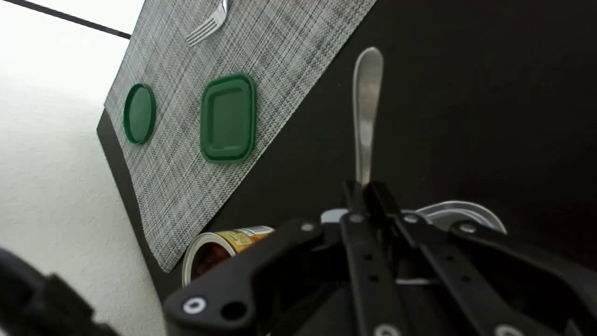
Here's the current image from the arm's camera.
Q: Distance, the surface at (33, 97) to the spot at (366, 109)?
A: 646 mm
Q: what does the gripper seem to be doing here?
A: it seems to be handling a metal utensil at a table with food containers.
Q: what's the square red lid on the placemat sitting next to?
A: the square lid is green, not red, and it's by a round green one
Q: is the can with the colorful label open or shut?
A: it's open
